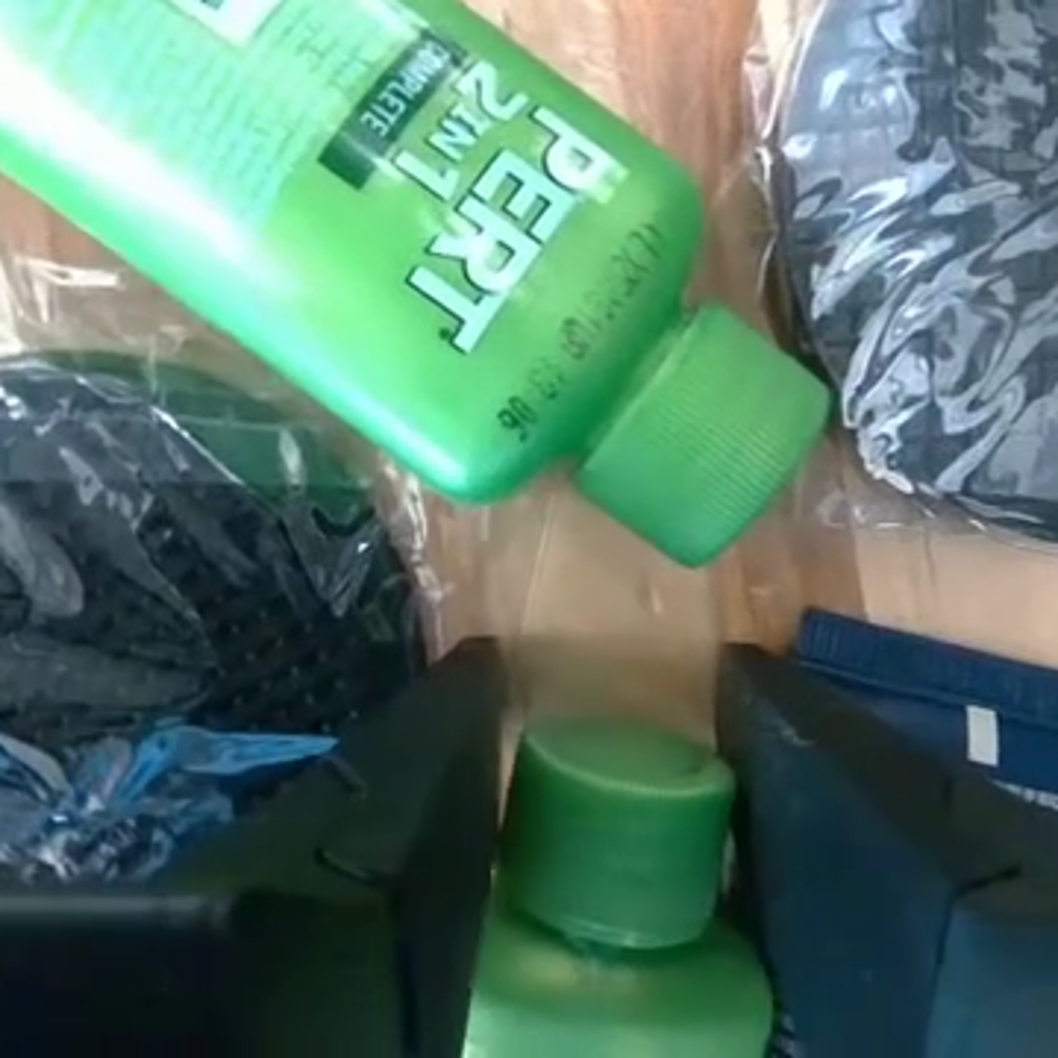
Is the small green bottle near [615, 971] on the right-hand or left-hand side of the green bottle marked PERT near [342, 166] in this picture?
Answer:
Right
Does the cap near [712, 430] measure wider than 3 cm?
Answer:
No
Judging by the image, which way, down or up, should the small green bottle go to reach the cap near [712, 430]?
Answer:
Up
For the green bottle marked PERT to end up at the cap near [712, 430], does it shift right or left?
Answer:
Right
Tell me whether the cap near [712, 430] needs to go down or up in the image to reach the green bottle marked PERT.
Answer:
Up
